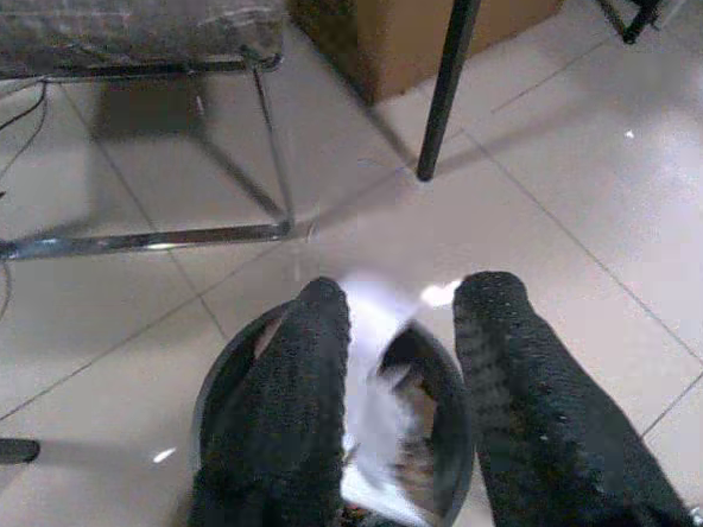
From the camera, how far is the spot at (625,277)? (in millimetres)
The spot at (625,277) sits about 761 mm away.
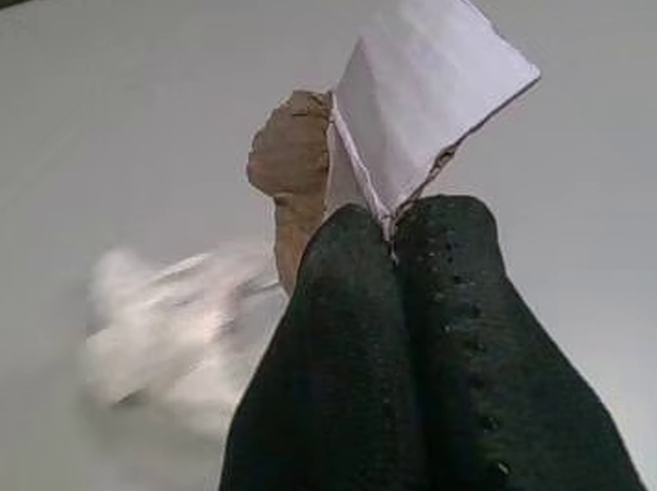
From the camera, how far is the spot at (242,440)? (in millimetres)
The spot at (242,440) sits about 67 mm away.
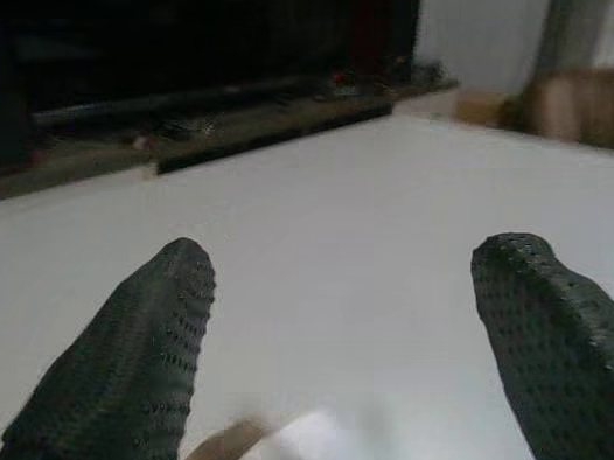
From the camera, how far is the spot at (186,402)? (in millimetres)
The spot at (186,402) sits about 80 mm away.
